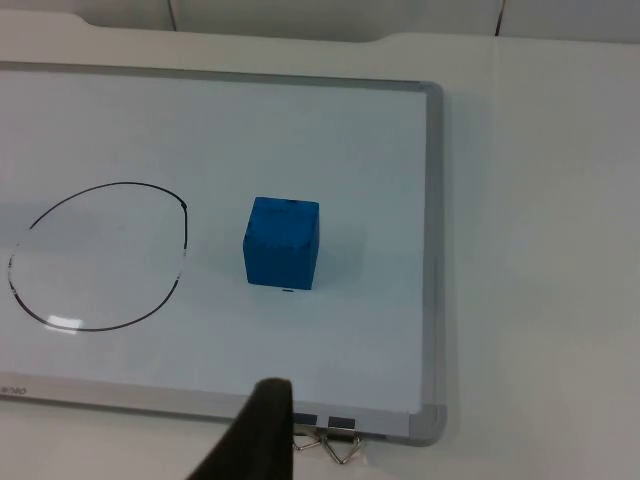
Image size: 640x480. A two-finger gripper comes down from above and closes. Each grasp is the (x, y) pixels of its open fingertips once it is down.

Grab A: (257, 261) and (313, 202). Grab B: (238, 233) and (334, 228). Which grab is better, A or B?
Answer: B

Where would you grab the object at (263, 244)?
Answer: [[239, 242], [329, 253]]

